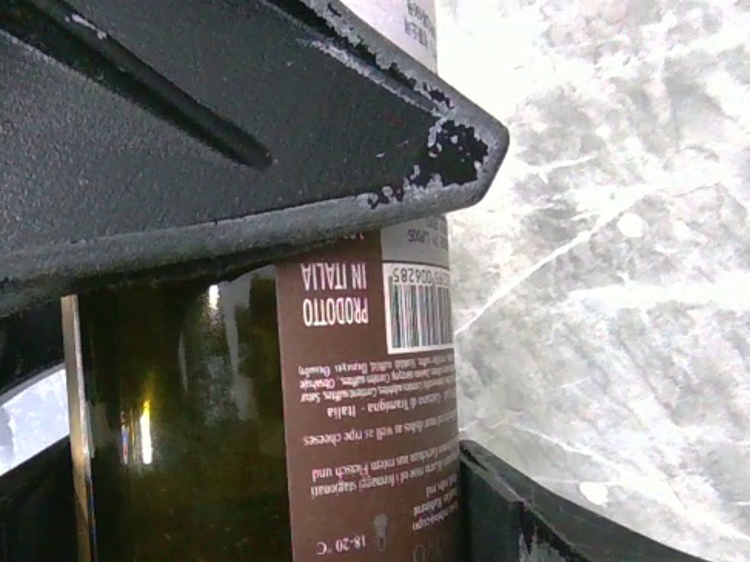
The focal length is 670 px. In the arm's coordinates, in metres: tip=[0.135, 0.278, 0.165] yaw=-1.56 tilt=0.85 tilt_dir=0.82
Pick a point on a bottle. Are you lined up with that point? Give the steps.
Bottle: at (264, 414)
Spot straight below the gripper: (545, 318)
Error right in the image ≈ 0.030 m (measured parallel to the ground, though from here the point appears left of the landing spot)
Error up in the image ≈ 0.028 m (measured parallel to the ground, though from here the point appears below the landing spot)
Image right, in the arm's axes = (cos(yaw), sin(yaw)) = (cos(-1.56), sin(-1.56)) = (0.011, -1.000)
Image up, in the arm's axes = (-sin(yaw), cos(yaw)) = (1.000, 0.011)
Move = error right × image right + error up × image up = 0.030 × (0.011, -1.000) + 0.028 × (1.000, 0.011) = (0.028, -0.030) m
Target = tip + move = (0.135, 0.278) + (0.028, -0.030) = (0.163, 0.248) m
Length of the move = √(0.028² + (-0.030)²) = 0.041 m
Lined up (within 0.02 m)? 0.041 ≥ 0.02, so no
